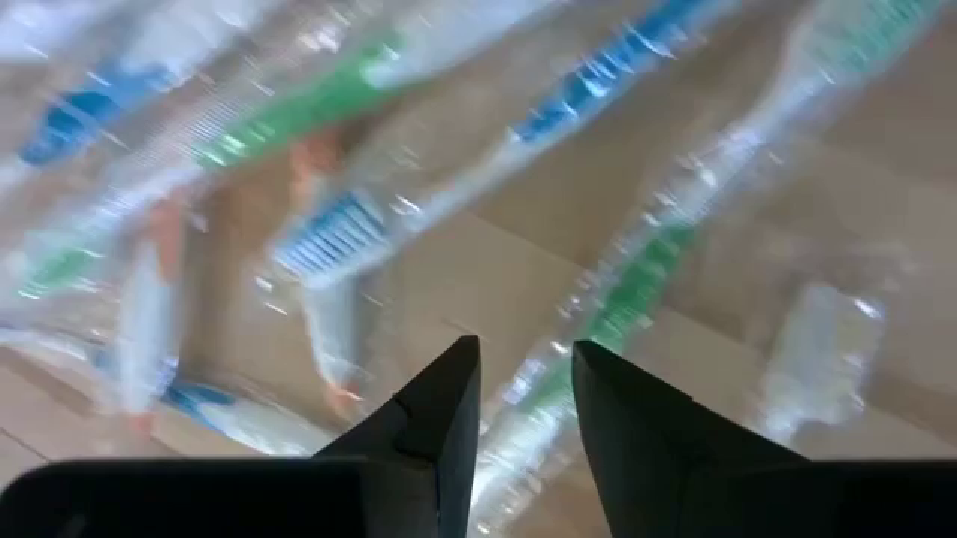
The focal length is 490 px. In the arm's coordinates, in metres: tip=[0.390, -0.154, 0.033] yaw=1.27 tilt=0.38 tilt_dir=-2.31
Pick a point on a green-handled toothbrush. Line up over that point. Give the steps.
Green-handled toothbrush: at (613, 307)
Going straight down, the gripper lands at: (542, 337)
Offset right in the picture ≈ 0.017 m
Offset up in the picture ≈ 0.009 m
Picture right, in the arm's axes = (cos(yaw), sin(yaw)) = (cos(1.27), sin(1.27)) = (0.296, 0.955)
Picture up, in the arm's axes = (-sin(yaw), cos(yaw)) = (-0.955, 0.296)
Move = offset right × picture right + offset up × picture up = 0.017 × (0.296, 0.955) + 0.009 × (-0.955, 0.296) = (-0.004, 0.019) m
Target = tip + move = (0.390, -0.154) + (-0.004, 0.019) = (0.386, -0.135) m
Distance to move = √((-0.004)² + 0.019²) = 0.019 m
Lined up before the move (within 0.02 m)? 0.019 < 0.02, so yes
